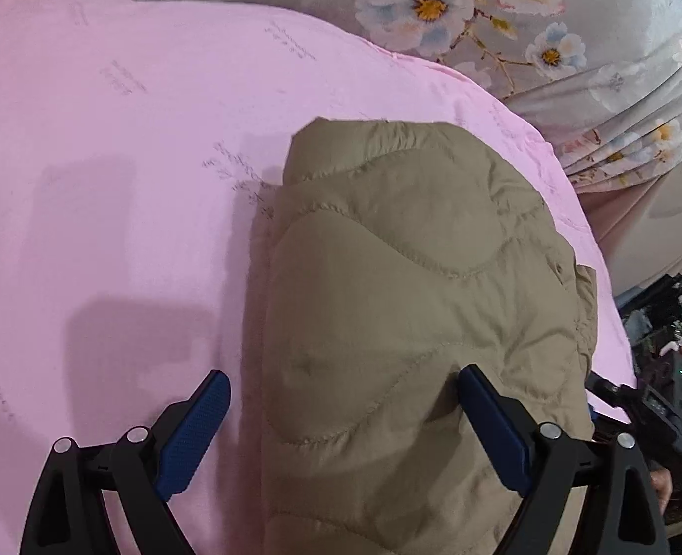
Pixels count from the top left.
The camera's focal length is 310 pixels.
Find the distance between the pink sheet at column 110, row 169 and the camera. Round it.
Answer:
Depth: 17 cm.
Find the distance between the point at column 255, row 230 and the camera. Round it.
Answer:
Depth: 20 cm.
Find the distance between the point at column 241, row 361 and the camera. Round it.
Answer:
Depth: 15 cm.
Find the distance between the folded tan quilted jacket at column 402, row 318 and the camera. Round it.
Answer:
Depth: 11 cm.
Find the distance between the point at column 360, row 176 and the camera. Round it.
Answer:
Depth: 15 cm.
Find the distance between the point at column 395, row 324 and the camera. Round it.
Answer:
Depth: 11 cm.
